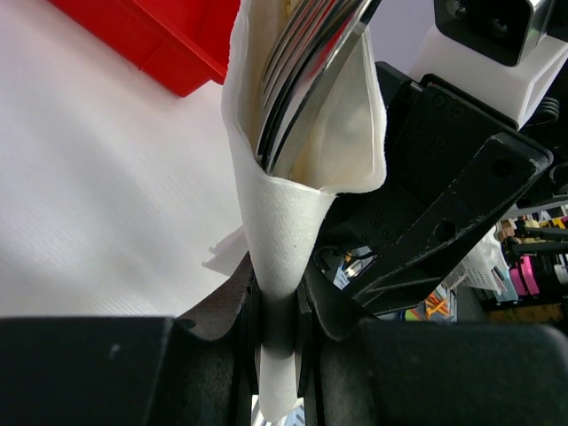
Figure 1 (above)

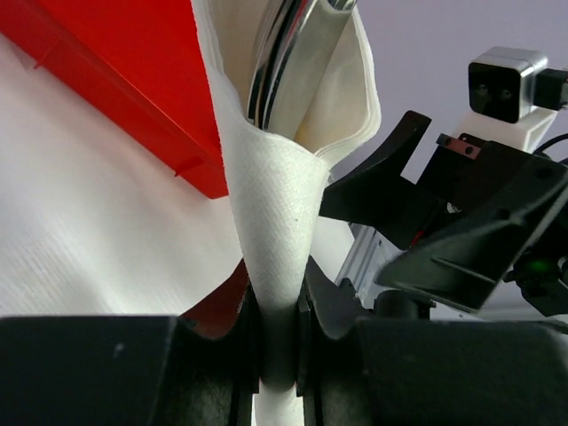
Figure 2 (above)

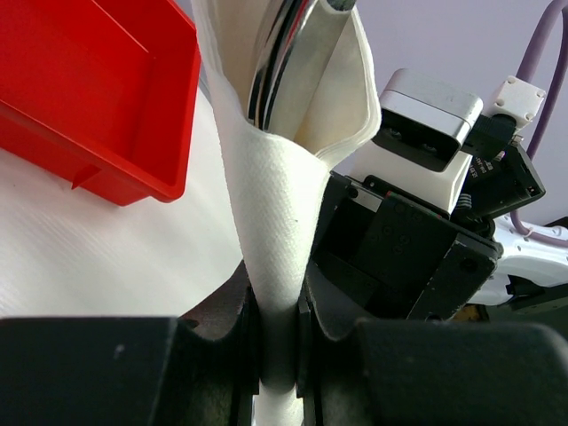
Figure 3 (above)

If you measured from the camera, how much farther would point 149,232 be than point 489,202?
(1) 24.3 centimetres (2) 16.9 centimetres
2
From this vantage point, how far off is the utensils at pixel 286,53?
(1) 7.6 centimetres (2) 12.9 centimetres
1
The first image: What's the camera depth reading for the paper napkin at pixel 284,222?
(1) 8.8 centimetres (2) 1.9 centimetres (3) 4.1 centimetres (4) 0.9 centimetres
1
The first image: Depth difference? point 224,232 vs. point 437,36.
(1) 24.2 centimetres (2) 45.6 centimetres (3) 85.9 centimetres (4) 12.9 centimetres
1
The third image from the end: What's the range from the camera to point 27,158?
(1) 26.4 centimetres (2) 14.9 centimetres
1
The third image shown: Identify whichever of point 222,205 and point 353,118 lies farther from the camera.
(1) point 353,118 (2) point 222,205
2
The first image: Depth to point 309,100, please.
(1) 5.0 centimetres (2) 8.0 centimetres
2
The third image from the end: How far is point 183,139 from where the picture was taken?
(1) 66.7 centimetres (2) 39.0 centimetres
2
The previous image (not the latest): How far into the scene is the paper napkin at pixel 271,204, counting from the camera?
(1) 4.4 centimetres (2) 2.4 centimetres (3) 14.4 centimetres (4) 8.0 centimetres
4
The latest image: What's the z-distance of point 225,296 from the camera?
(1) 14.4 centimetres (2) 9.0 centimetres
2
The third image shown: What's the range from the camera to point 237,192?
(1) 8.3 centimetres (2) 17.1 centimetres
1
